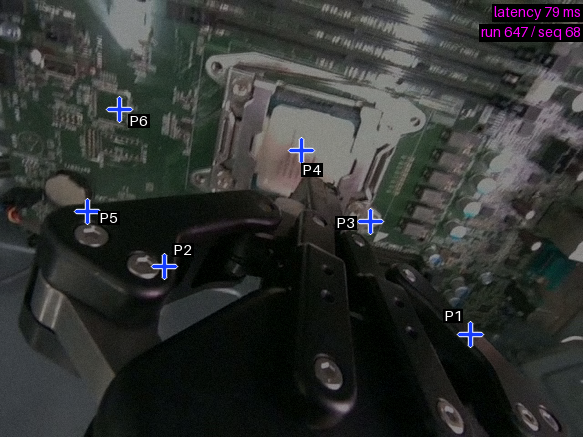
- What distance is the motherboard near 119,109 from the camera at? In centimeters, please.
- ~17.0 centimetres
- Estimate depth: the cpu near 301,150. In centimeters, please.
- ~17.2 centimetres
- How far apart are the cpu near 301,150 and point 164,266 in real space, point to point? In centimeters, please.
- ~11.2 centimetres
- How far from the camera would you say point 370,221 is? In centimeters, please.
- ~20.1 centimetres
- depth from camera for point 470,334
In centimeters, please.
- ~10.1 centimetres
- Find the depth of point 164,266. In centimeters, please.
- ~7.2 centimetres
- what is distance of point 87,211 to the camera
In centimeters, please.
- ~7.5 centimetres
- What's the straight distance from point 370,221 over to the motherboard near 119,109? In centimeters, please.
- ~14.0 centimetres
